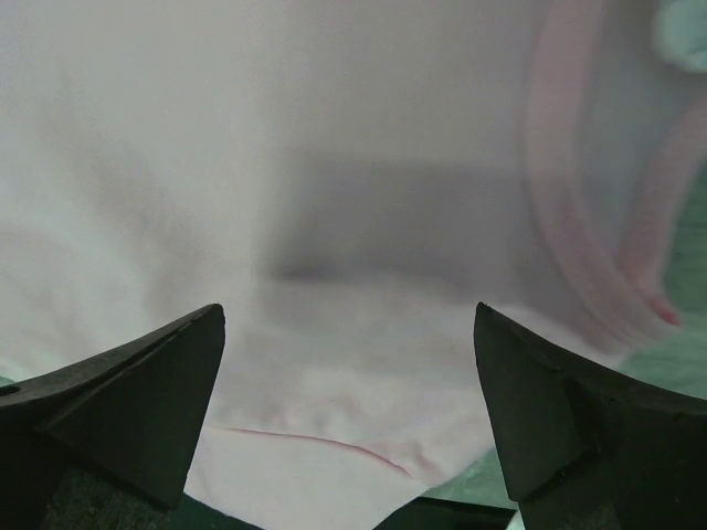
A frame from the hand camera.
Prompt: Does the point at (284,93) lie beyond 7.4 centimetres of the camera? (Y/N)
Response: Y

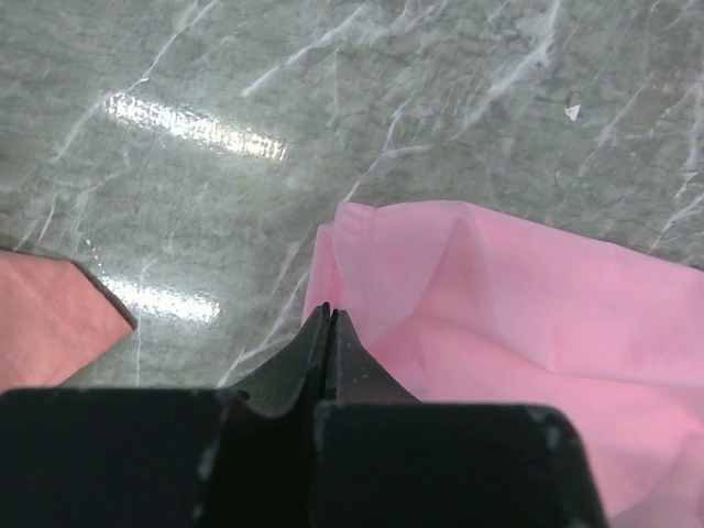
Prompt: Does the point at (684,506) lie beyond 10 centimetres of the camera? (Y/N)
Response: Y

